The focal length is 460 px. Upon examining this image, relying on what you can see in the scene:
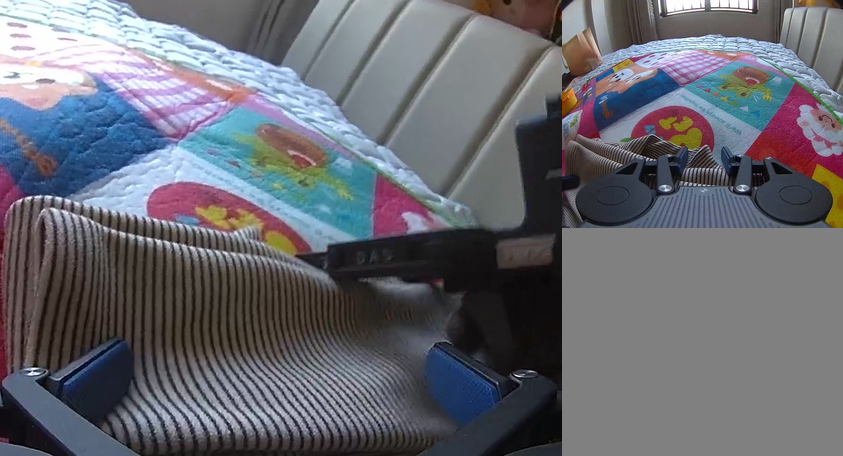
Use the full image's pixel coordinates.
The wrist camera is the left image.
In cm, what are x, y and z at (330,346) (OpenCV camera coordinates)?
(2.1, 5.0, 18.9)

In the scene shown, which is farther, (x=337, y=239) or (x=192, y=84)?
(x=192, y=84)

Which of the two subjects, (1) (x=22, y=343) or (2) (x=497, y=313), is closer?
(1) (x=22, y=343)

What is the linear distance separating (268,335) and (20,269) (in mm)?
95

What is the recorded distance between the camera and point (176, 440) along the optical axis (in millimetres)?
120

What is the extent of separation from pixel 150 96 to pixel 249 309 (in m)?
0.326

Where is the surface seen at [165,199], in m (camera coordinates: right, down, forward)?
(-0.074, -0.018, 0.293)

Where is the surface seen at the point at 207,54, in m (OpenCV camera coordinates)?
(-0.145, -0.342, 0.861)

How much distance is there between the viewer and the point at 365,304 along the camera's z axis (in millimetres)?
218

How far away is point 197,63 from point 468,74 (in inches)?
18.42

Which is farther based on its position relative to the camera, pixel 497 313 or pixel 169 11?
pixel 169 11

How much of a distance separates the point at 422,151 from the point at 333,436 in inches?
27.82

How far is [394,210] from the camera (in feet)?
1.568

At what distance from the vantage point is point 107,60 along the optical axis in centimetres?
46.5

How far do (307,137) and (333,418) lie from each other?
443 mm

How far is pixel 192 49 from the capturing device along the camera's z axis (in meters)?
0.847

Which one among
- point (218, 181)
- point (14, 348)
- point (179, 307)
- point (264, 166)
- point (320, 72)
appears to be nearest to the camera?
point (14, 348)

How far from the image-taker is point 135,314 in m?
0.148

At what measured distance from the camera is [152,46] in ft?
2.345

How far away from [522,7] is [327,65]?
651 mm

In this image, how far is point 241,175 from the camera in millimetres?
393

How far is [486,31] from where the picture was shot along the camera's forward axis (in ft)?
2.344

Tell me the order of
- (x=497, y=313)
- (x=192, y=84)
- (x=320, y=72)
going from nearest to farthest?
(x=497, y=313) < (x=192, y=84) < (x=320, y=72)
